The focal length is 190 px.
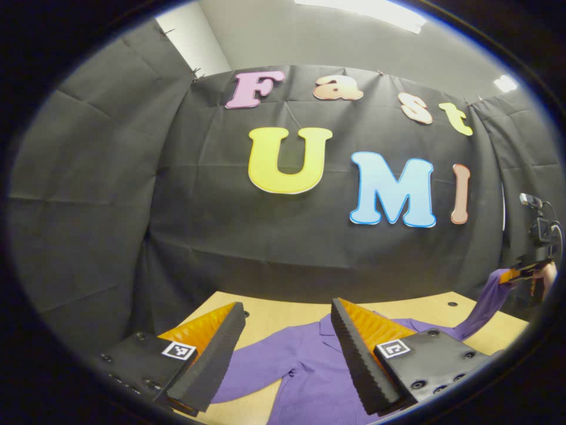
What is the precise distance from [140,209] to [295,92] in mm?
765

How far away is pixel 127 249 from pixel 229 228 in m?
0.415

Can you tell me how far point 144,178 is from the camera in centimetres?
56.3

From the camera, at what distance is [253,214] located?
0.534 metres

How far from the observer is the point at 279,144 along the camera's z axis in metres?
0.548

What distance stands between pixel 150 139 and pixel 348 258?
0.844m

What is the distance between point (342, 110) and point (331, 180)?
30.1cm

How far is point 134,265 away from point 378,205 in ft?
2.882

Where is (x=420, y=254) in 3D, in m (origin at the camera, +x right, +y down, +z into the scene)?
(0.418, 0.142, 0.452)

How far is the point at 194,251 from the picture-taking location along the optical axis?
22.22 inches

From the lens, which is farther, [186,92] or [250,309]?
[186,92]

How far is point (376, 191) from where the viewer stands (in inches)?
18.69

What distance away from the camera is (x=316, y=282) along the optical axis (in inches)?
19.49

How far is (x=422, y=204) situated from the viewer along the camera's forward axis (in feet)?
1.474

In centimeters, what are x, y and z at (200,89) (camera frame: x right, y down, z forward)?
(-39.8, -67.2, 65.8)

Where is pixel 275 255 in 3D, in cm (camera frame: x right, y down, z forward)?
(-2.1, 13.6, 51.4)

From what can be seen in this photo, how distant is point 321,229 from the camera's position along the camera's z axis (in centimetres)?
49.8

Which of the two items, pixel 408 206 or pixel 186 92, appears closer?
pixel 408 206

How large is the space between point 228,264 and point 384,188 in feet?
1.722

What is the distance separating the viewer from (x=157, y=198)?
606 millimetres
